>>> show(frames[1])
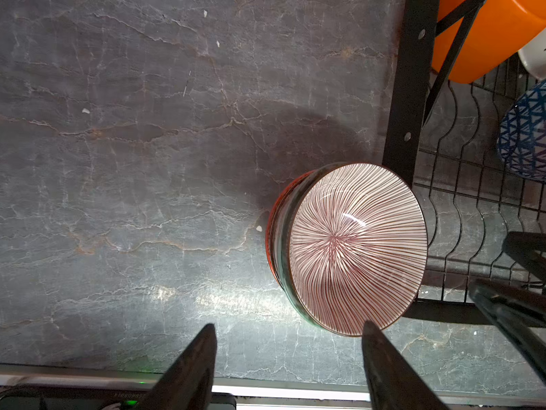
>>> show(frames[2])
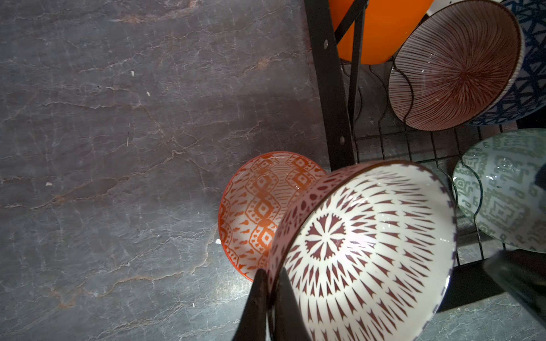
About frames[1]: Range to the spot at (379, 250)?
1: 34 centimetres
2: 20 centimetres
2
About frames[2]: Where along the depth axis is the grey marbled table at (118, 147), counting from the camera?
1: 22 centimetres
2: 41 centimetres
1
